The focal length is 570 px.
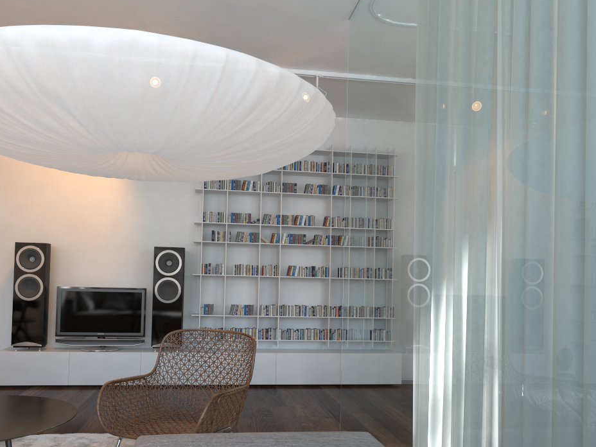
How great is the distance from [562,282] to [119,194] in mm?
4949

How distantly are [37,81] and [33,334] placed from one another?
4284 millimetres

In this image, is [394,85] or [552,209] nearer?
[552,209]

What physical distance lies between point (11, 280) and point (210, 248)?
76.4 inches

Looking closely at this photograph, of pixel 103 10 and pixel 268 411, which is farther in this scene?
pixel 268 411

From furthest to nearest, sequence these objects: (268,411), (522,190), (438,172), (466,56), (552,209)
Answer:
1. (268,411)
2. (438,172)
3. (466,56)
4. (522,190)
5. (552,209)

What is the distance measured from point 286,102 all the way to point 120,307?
13.8 feet

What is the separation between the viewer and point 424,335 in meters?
2.31

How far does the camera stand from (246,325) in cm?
578

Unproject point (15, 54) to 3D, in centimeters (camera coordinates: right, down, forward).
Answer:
(-71, -42, 146)

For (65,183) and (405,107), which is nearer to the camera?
(405,107)

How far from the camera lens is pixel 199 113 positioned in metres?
1.66

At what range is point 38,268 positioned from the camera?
5.21 meters

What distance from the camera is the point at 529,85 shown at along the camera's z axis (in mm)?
1650

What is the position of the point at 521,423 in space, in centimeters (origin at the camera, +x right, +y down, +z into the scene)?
(63, 56, 157)

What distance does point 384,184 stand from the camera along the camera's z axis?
2.95m

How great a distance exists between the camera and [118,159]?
87.0 inches

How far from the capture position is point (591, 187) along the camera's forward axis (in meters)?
1.35

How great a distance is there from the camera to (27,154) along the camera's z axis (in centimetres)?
203

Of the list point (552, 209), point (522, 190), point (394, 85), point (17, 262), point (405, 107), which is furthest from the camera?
point (17, 262)

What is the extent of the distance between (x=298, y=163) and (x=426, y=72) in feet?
11.3

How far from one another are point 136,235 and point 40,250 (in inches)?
35.7

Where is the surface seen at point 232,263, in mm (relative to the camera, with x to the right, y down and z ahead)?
(-671, 415, 5826)
